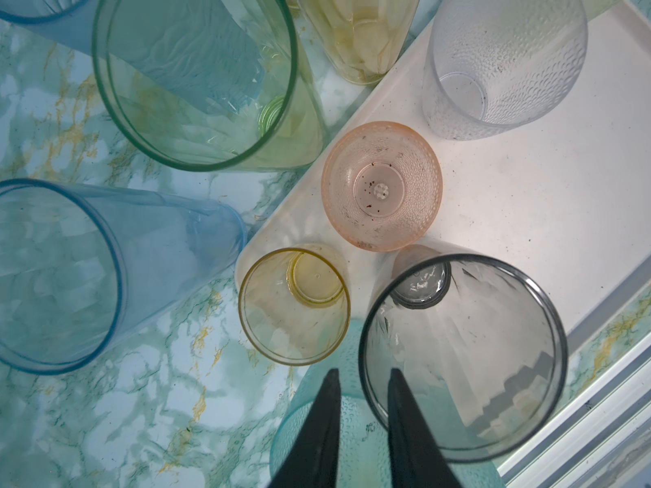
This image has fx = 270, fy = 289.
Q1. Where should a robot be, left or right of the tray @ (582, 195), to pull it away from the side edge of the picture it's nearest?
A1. left

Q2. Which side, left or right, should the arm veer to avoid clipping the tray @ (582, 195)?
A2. left

